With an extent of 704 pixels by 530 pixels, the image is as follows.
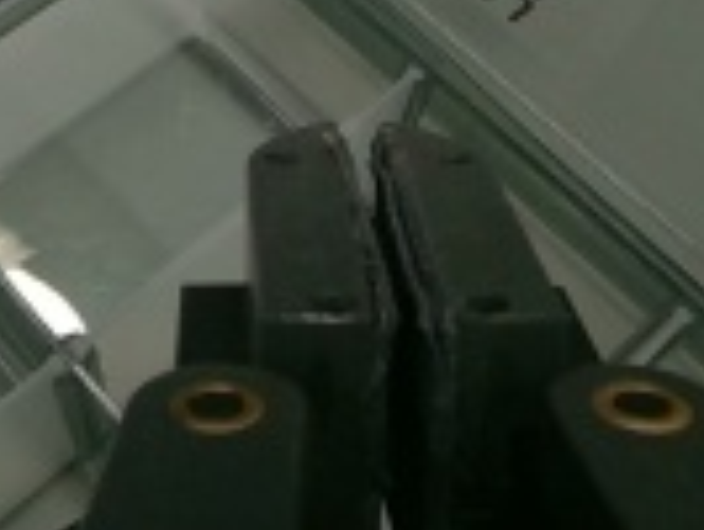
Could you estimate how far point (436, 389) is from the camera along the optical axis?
0.08 m

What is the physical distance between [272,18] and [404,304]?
13.3cm

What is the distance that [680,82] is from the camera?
21.5 centimetres

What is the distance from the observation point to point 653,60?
21.6cm

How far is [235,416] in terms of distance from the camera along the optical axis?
0.07 meters

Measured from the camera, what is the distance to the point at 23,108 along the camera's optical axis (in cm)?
19.3

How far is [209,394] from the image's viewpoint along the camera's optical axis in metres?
0.07

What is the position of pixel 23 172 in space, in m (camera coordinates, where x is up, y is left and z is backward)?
(0.016, 0.057, -0.193)

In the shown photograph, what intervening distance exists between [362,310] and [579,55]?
14.3 cm

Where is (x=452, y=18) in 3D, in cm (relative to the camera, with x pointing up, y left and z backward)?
(4.5, -1.8, -20.9)

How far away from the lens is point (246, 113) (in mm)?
204

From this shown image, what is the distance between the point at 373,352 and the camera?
0.08 meters

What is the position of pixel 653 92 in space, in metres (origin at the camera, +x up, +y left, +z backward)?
(0.032, -0.055, -0.213)

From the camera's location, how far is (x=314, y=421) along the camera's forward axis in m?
0.08
